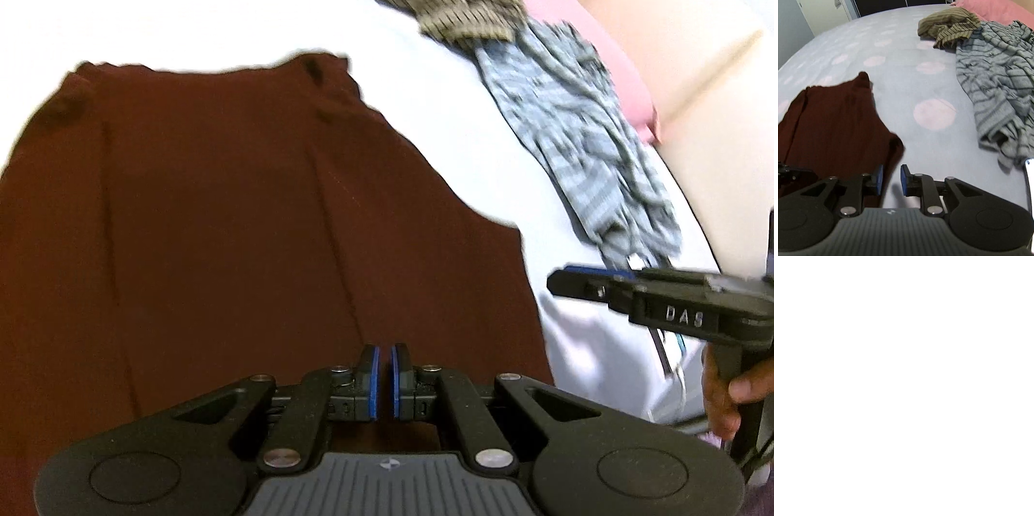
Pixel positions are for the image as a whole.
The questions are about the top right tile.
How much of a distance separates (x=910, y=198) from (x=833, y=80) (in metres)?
0.398

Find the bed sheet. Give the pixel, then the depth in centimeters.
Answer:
(914, 78), 31.9 centimeters

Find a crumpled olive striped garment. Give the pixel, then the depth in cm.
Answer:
(949, 25), 35.1 cm

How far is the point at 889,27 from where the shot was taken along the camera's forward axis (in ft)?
2.138

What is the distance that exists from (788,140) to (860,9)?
248.9cm

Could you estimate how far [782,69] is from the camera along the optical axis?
2.518 ft

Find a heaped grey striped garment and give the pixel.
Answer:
[1013, 88]

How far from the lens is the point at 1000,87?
0.745 feet

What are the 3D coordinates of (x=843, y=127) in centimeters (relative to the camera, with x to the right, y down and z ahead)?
(-11.7, -0.2, 25.8)

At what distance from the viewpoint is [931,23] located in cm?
38.2

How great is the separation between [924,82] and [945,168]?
0.631 ft

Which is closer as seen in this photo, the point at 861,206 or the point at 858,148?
the point at 861,206

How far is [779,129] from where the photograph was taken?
0.977 ft

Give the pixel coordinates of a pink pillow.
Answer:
(1002, 9)

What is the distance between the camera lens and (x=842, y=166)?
0.694 feet

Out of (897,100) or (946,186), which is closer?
(946,186)

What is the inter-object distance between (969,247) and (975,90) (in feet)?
0.838

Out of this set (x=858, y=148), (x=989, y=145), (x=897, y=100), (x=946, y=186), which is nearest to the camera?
(x=946, y=186)

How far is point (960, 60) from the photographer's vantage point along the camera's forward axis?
314mm

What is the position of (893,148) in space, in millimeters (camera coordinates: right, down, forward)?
(-18, 31, 216)

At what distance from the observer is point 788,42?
1.443m
